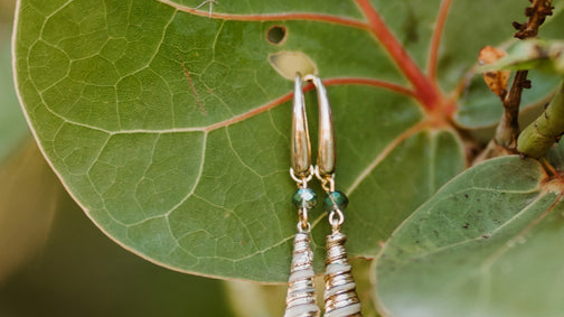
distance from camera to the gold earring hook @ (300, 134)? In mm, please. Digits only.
183

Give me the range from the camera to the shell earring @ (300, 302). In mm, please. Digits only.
174

